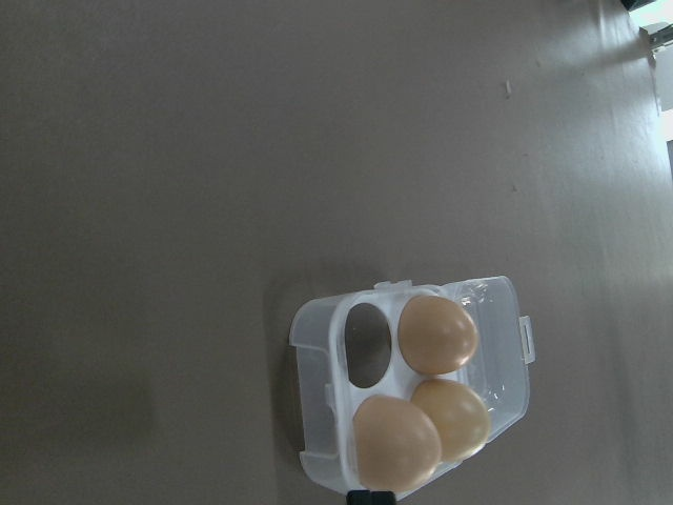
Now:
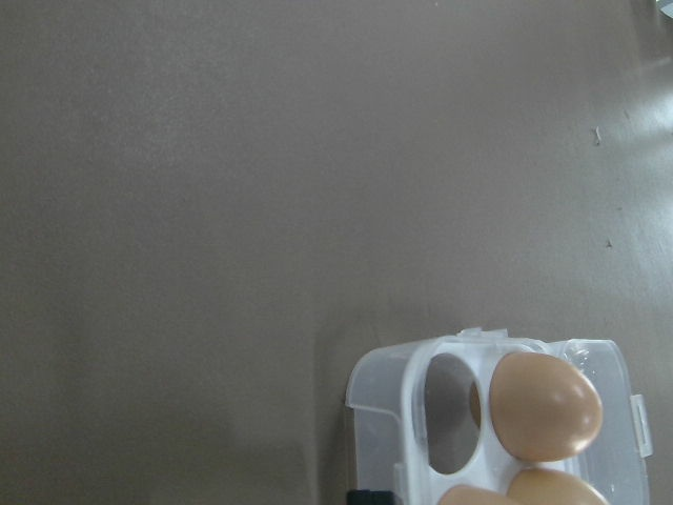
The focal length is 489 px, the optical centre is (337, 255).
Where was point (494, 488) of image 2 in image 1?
[401, 395]
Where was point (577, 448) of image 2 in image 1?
[461, 364]
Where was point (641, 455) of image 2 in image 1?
[526, 362]
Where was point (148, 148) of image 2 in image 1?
[118, 161]
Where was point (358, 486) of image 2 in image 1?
[301, 400]
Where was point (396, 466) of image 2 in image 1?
[327, 386]
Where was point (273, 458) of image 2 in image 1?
[237, 388]
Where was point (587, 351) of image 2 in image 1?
[485, 285]
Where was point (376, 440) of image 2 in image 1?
[313, 369]
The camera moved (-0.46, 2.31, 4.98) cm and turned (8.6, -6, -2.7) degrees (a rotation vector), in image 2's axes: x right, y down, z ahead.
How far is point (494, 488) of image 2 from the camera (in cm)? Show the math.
Same point in image 1: (401, 395)
Lens distortion: small
Without the rotation = (401, 395) rotated by (-8.6, 6, 2.7) degrees = (450, 487)
Disparity in x = 450 - 494 = -44 px
Pixels from centre = 450 - 337 = 113 px
Depth = (focal length × move right - pixels from centre × move ahead) / disparity = (489 × (-0.46) - 113 × 4.98) / (-44) = (-224.94 - 562.74) / (-44) = -787.68 / (-44) = 17.9 cm
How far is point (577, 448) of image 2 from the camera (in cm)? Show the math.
Same point in image 1: (461, 364)
Lens distortion: small
Without the rotation = (461, 364) rotated by (-8.6, 6, 2.7) degrees = (517, 457)
Disparity in x = 517 - 577 = -60 px
Pixels from centre = 517 - 337 = 180 px
Depth = (focal length × move right - pixels from centre × move ahead) / disparity = (489 × (-0.46) - 180 × 4.98) / (-60) = (-224.94 - 896.4) / (-60) = -1121.34 / (-60) = 18.7 cm
